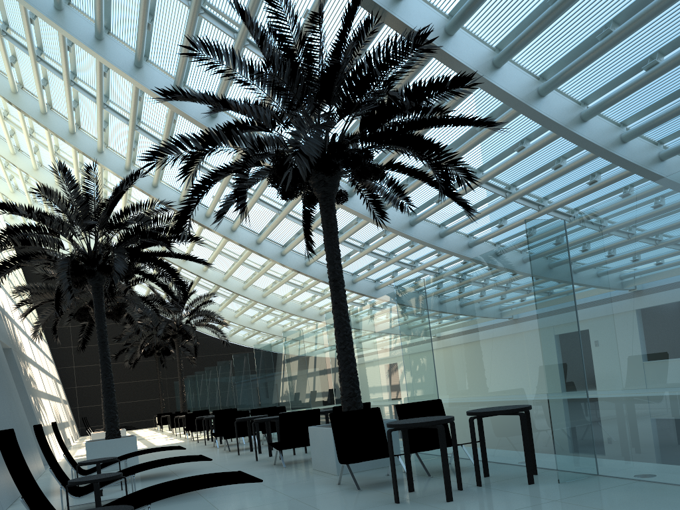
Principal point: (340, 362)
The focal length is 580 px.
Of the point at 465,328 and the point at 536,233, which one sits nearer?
the point at 536,233

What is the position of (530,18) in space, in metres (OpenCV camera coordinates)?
(2.91, -5.26, 8.84)

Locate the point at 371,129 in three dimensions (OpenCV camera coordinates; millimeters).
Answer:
(445, -3288, 8172)

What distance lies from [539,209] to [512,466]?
864cm

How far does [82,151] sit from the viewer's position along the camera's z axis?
60.5 feet

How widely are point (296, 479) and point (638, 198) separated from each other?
17.3 feet

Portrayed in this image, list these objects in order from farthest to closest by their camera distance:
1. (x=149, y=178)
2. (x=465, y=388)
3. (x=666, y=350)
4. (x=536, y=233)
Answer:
(x=149, y=178) > (x=465, y=388) > (x=536, y=233) > (x=666, y=350)

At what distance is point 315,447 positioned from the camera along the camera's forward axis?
8.54 metres

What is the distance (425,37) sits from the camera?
6952 millimetres

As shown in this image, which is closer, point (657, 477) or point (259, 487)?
point (657, 477)

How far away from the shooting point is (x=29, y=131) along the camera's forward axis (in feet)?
68.0

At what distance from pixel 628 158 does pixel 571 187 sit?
2.59m

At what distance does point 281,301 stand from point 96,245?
1472 centimetres

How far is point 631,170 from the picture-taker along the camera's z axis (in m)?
10.7

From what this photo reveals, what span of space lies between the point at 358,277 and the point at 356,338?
34.1ft

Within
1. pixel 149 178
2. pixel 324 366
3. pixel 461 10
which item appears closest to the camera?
pixel 461 10

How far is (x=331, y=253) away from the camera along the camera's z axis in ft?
28.4

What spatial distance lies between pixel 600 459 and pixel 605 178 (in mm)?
8197

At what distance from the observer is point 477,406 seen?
25.2ft

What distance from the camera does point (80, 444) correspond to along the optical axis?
24.9 m

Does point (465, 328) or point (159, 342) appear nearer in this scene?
point (465, 328)

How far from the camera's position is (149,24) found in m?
12.0

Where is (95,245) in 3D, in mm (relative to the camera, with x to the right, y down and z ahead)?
(-5373, -2577, 12712)
